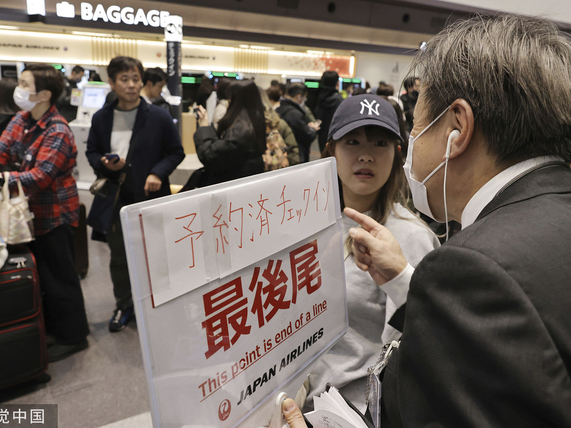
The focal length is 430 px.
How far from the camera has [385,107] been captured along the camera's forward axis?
4.97 feet

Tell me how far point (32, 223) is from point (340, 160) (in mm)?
2170

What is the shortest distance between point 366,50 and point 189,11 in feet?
17.9

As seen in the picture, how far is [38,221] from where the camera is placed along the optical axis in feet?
9.15

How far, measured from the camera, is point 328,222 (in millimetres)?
1105

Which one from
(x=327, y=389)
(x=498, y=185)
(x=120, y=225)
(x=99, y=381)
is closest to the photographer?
(x=498, y=185)

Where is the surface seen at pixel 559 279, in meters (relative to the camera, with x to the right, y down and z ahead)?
(0.38, 0.09, 0.59)

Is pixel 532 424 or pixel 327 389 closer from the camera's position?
pixel 532 424

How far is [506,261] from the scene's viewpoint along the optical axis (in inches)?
22.9

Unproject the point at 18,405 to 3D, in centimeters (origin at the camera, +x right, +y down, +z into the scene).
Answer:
(-150, 108, 246)

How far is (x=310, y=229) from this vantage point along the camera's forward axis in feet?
3.38

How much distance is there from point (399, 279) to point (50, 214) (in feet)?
8.10

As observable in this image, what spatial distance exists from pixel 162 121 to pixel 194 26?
24.7 ft

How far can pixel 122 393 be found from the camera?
2.60 meters

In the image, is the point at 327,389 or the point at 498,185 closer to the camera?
the point at 498,185

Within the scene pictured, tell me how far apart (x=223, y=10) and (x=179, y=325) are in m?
9.85

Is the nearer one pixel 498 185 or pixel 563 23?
pixel 498 185

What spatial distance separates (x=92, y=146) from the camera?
10.5 feet

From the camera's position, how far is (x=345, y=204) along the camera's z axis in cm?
163

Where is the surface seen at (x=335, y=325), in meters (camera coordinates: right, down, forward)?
(0.13, 0.30, 1.16)

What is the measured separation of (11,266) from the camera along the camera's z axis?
2469 mm

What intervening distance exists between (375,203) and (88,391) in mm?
2127

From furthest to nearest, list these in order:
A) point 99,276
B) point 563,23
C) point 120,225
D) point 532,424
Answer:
point 563,23, point 99,276, point 120,225, point 532,424
